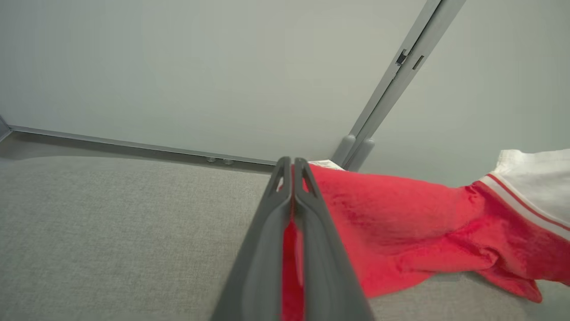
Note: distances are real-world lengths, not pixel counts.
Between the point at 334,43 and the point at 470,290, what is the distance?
0.477 meters

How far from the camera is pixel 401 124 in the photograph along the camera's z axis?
24.56 inches

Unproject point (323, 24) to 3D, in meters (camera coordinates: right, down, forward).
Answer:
(0.079, -0.265, 0.442)

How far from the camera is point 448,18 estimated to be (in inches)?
17.32

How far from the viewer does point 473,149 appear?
69.6cm

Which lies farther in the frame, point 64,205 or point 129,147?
point 129,147

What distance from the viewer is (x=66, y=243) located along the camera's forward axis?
0.579 feet

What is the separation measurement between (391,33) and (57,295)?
0.623 m

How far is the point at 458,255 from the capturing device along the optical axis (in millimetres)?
268

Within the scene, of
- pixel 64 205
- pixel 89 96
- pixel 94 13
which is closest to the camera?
pixel 64 205

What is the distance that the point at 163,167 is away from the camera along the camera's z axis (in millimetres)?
266

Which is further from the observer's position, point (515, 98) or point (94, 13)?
point (515, 98)

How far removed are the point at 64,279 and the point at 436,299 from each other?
35.6 centimetres

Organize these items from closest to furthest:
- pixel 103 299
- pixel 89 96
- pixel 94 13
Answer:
1. pixel 103 299
2. pixel 94 13
3. pixel 89 96

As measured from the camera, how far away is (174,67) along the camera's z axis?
485 mm

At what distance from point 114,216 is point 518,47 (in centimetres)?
81.8

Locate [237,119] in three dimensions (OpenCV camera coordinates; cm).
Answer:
(-12.7, -9.4, 59.1)

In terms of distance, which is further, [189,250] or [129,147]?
[129,147]

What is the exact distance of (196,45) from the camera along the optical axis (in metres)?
0.456

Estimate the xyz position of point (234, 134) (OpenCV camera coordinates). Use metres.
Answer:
(-0.145, -0.055, 0.627)

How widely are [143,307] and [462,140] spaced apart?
33.57 inches

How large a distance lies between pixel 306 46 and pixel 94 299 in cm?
50.4

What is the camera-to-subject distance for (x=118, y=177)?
0.782ft
